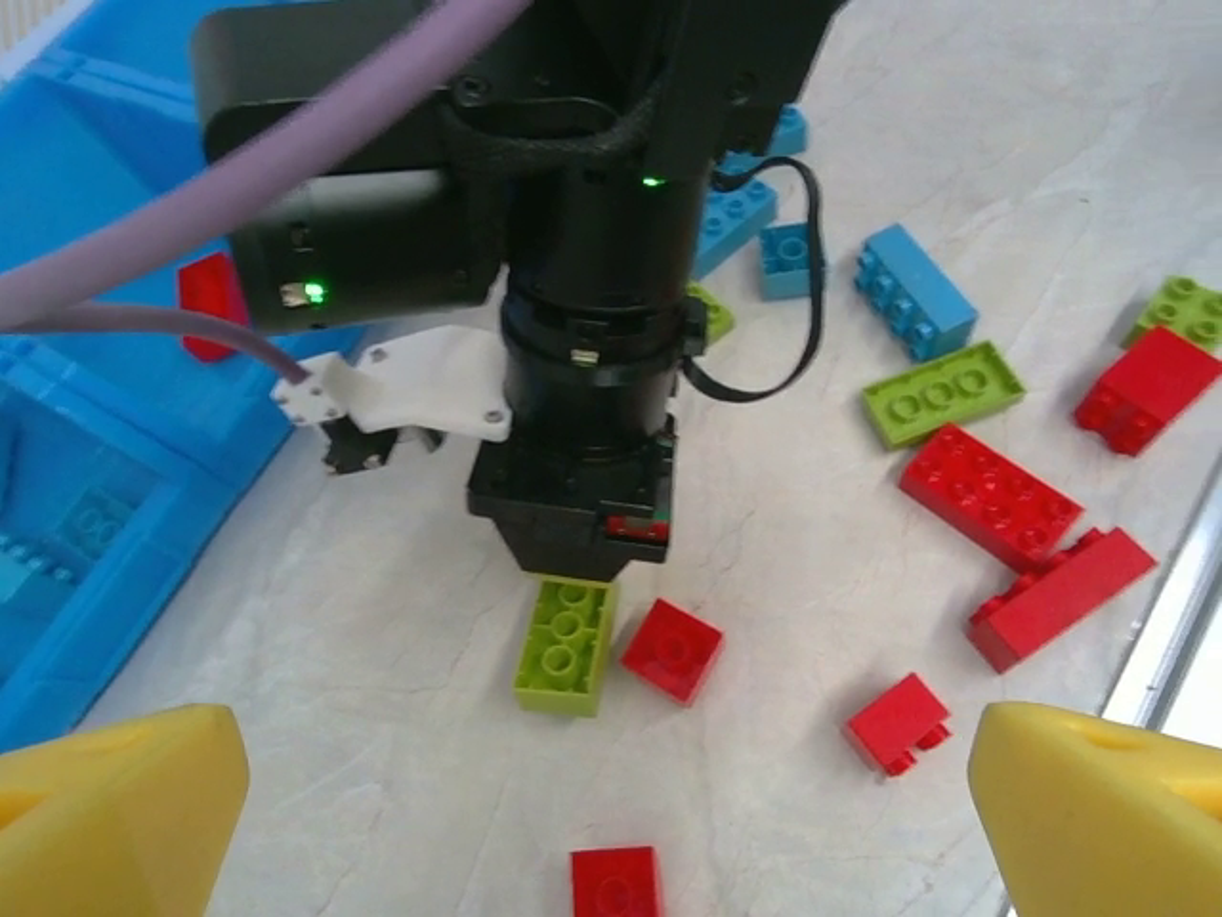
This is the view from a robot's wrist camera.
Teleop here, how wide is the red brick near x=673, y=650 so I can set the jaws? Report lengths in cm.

roughly 3.4 cm

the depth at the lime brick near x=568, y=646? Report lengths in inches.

It's about 12.0 in away.

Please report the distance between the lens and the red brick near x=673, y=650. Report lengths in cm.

Its depth is about 30.3 cm.

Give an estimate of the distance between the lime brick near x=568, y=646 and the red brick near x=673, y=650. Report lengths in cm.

Somewhere around 4.3 cm.

